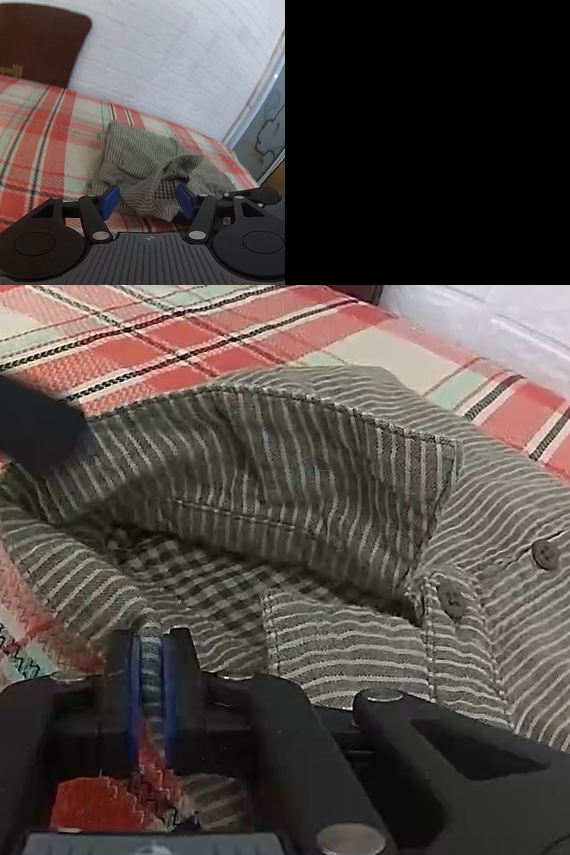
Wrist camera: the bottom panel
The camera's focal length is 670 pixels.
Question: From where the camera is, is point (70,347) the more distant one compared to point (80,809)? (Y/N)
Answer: Y

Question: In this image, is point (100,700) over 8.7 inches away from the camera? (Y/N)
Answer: N

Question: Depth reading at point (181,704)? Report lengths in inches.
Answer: 4.1

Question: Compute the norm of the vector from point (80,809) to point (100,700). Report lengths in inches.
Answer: 3.3

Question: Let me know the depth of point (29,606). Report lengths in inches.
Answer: 8.8

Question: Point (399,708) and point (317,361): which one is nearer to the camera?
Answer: point (399,708)

